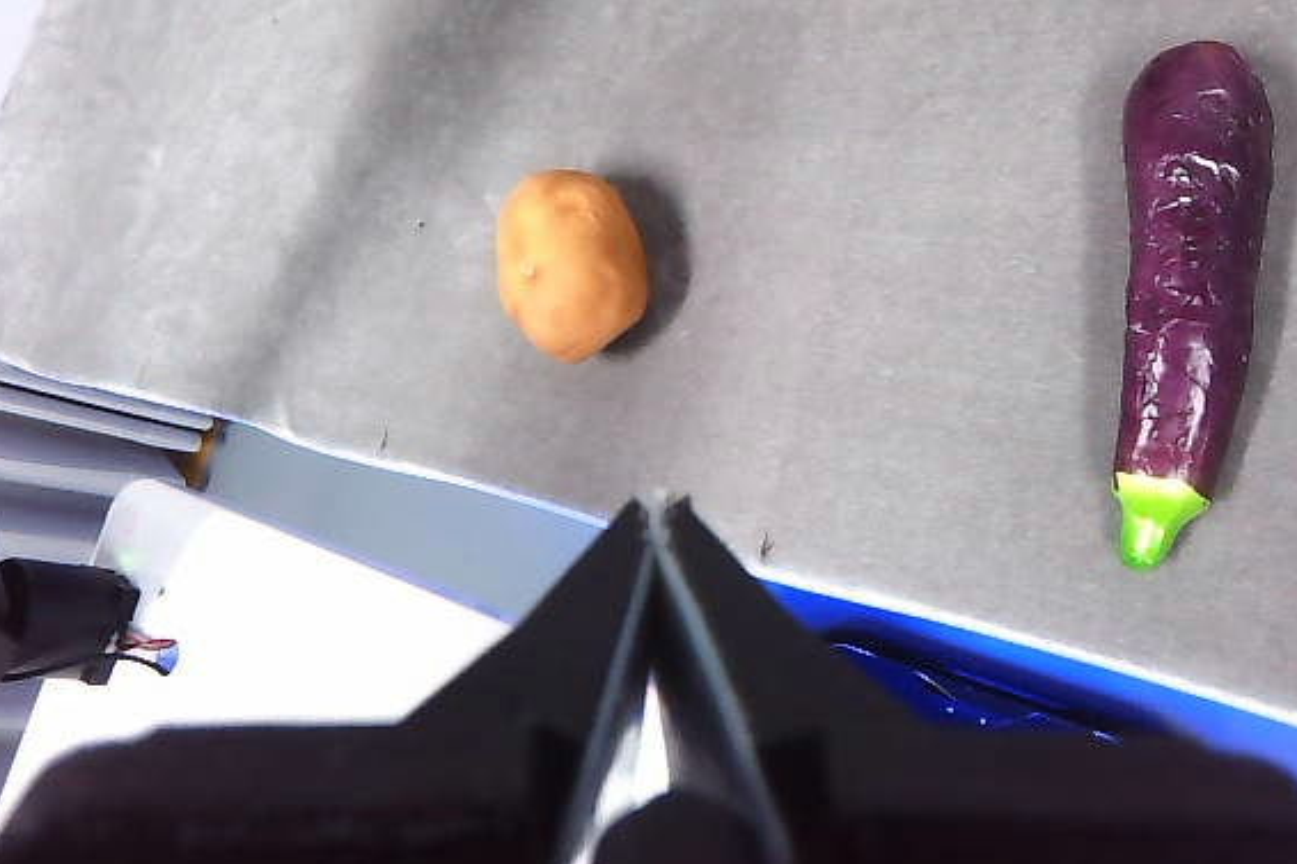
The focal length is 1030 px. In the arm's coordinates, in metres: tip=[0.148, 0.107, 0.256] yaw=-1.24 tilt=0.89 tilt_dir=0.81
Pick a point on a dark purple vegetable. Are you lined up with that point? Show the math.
Dark purple vegetable: pixel (1199, 120)
Spot straight below the gripper: (1044, 664)
Gap right in the image ≈ 0.075 m
Gap up in the image ≈ 0.153 m
Image right, in the arm's axes = (cos(yaw), sin(yaw)) = (cos(-1.24), sin(-1.24)) = (0.325, -0.946)
Image up, in the arm's axes = (-sin(yaw), cos(yaw)) = (0.946, 0.325)
Move = gap right * image right + gap up * image up = 0.075 * (0.325, -0.946) + 0.153 * (0.946, 0.325) = (0.169, -0.021) m
New position = tip + move = (0.148, 0.107) + (0.169, -0.021) = (0.317, 0.086) m
Length of the move = sqrt(0.169^2 + (-0.021)^2) = 0.170 m
Lined up (within 0.02 m)? 0.170 >= 0.02, so no
